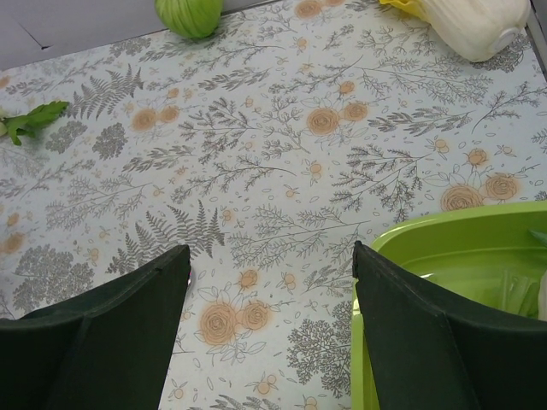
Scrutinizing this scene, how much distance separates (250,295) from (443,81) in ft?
1.085

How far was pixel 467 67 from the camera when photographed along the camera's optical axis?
39.1 cm

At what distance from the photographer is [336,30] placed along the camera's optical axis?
0.461 meters

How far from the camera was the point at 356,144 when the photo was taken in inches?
15.31

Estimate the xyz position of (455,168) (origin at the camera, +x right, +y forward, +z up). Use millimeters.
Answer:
(191, 350, 42)

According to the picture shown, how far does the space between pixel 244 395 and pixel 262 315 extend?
0.076 metres

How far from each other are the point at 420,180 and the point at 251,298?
21.8 cm

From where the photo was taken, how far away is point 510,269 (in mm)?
282

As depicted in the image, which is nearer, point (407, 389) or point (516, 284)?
point (407, 389)

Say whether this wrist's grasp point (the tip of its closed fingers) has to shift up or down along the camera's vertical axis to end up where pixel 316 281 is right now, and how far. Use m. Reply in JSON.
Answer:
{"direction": "down", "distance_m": 0.055}

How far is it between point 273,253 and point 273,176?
0.307ft

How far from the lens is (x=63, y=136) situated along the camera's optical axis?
0.520 m

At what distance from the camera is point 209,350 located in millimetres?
344

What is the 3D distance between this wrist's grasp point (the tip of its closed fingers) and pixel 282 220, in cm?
22.8

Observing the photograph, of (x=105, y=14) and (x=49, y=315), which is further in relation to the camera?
(x=105, y=14)

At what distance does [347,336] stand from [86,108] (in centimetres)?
51.0

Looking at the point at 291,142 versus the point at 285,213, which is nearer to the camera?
the point at 285,213

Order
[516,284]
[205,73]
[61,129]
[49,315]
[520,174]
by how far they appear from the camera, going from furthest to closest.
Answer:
[61,129] > [205,73] > [520,174] > [516,284] > [49,315]

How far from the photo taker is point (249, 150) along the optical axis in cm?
42.3

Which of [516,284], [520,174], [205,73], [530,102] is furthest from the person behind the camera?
[205,73]

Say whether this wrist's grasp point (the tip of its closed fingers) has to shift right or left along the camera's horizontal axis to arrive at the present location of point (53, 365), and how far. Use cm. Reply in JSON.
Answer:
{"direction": "left", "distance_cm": 3.7}

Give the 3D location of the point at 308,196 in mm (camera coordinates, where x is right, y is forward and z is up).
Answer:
(39, 380, 14)

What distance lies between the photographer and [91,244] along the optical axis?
43.0 centimetres

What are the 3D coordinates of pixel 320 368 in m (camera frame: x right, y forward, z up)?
(0.043, 0.313, -0.150)

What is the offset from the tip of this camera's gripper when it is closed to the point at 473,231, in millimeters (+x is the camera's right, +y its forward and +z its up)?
(159, 113, 1)

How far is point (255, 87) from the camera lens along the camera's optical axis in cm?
45.9

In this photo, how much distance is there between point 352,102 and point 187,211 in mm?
243
